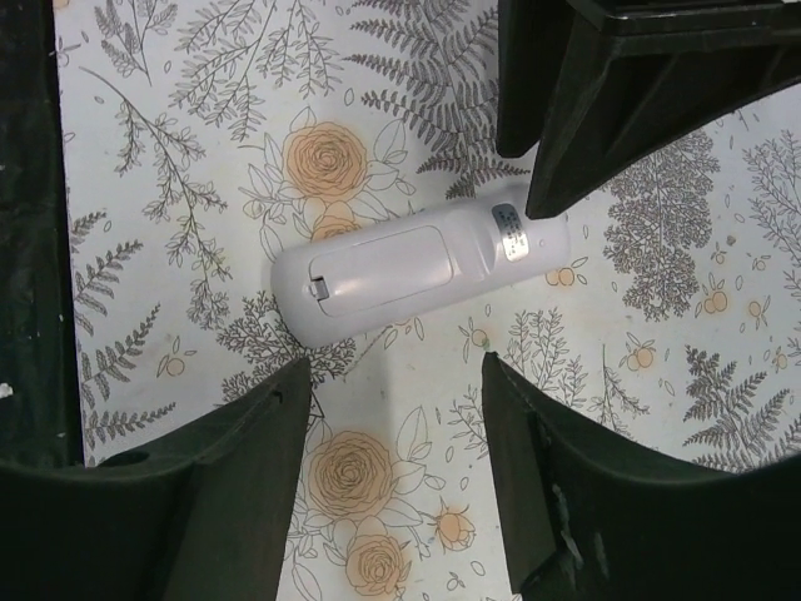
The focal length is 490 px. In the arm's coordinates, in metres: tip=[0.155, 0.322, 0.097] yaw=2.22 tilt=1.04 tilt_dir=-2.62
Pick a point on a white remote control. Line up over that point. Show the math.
White remote control: pixel (357, 282)
Where the gripper would land: (361, 374)
Error right in the picture ≈ -0.005 m
Error up in the picture ≈ 0.039 m
Picture right, in the arm's axes = (cos(yaw), sin(yaw)) = (cos(2.22), sin(2.22)) = (-0.605, 0.797)
Picture up, in the arm's axes = (-sin(yaw), cos(yaw)) = (-0.797, -0.605)
Move = error right × picture right + error up × picture up = -0.005 × (-0.605, 0.797) + 0.039 × (-0.797, -0.605) = (-0.028, -0.028) m
Goal = tip + move = (0.155, 0.322) + (-0.028, -0.028) = (0.127, 0.294) m
Length of the move = √((-0.028)² + (-0.028)²) = 0.040 m
Lined up to begin with (within 0.02 m)? 0.040 ≥ 0.02, so no
